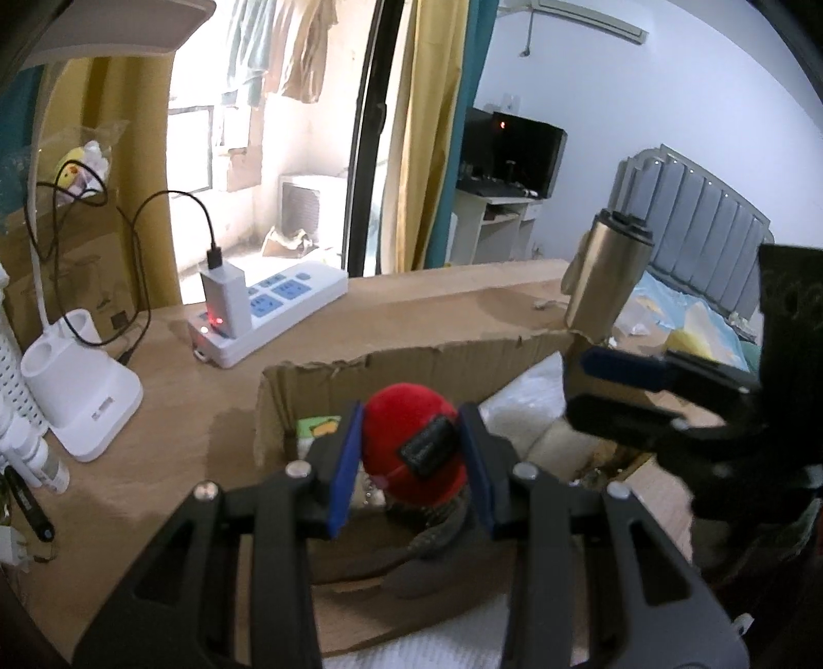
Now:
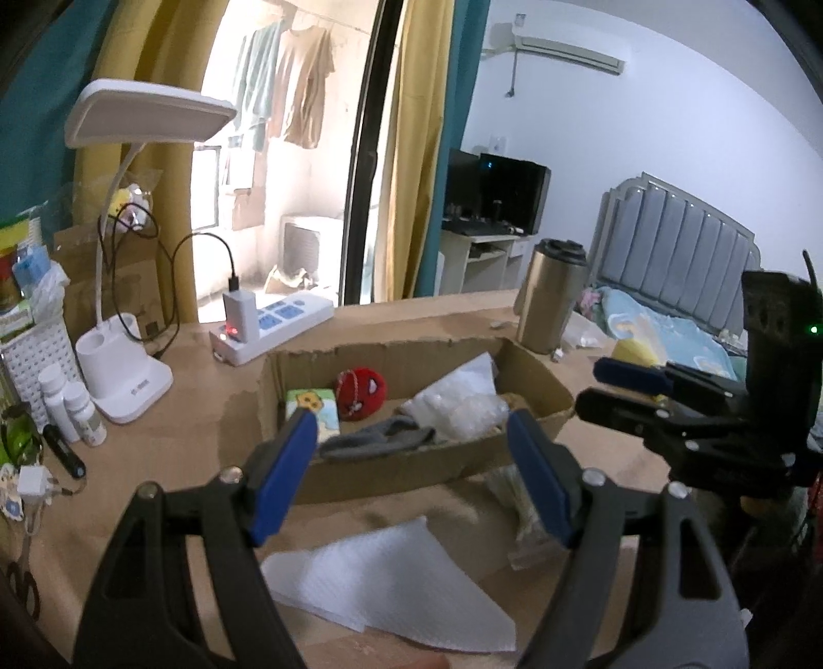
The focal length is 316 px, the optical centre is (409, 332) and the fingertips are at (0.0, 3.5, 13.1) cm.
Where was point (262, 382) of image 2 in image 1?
[259, 408]
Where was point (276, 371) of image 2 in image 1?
[279, 393]
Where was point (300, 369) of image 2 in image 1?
[314, 388]
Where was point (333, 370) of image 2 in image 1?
[362, 385]
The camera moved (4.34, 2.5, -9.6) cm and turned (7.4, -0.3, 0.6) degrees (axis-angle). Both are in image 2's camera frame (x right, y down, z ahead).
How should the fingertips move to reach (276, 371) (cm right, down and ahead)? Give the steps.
Match in image 1: (279, 393)
Lens distortion: small
With the camera's turn undone = (279, 393) rotated by (-7.4, 0.3, -0.6) degrees = (277, 438)
Disparity in y = 438 − 371 = 67 px
Pixels from centre = 438 − 332 = 106 px
Depth = (focal length × move down − pixels from centre × move ahead) / disparity = (316 × 2.5 − 106 × (-9.6)) / 67 = (790 − (-1017.6)) / 67 = 1807.6 / 67 = 27.0 cm
Right of the camera ≈ -12.2 cm
Down from the camera ≈ 3.6 cm
Offset = (right, down, depth) − fingertips = (-12.2, 3.6, 27.0) − (0.0, 3.5, 13.1) = (-12.2, 0.1, 13.9) cm
Between the fingers? no
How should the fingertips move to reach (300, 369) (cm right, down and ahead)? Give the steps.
Match in image 1: (314, 388)
Lens distortion: small
With the camera's turn undone = (314, 388) rotated by (-7.4, 0.3, -0.6) degrees = (314, 432)
Disparity in y = 432 − 369 = 63 px
Pixels from centre = 432 − 332 = 100 px
Depth = (focal length × move down − pixels from centre × move ahead) / disparity = (316 × 2.5 − 100 × (-9.6)) / 63 = (790 − (-960)) / 63 = 1750 / 63 = 27.8 cm
Right of the camera ≈ -10.1 cm
Down from the camera ≈ 3.4 cm
Offset = (right, down, depth) − fingertips = (-10.1, 3.4, 27.8) − (0.0, 3.5, 13.1) = (-10.1, -0.1, 14.7) cm
Between the fingers? no
